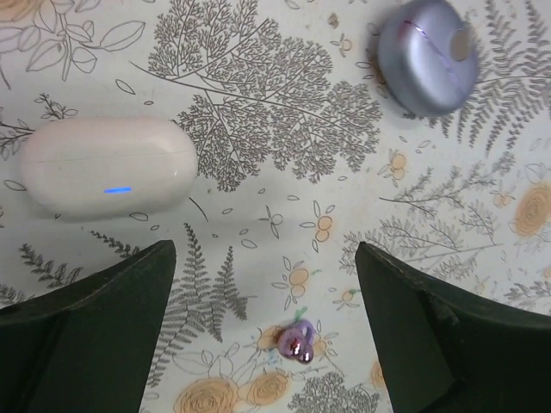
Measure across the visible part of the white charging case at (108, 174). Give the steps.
True size ~ 4.0 cm
Edge pixels: (107, 118), (110, 216)
Size in the image = sqrt((110 - 107)**2 + (216 - 118)**2) = 98 px
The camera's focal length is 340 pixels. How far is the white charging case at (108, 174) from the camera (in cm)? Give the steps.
Depth = focal length * true size / size in the image = 340 * 4.0 / 98 = 13.9 cm
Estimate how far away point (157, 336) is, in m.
0.13
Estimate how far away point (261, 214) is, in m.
0.19
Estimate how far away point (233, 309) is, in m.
0.20
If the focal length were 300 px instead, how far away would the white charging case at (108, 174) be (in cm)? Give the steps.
Depth = focal length * true size / size in the image = 300 * 4.0 / 98 = 12.2 cm
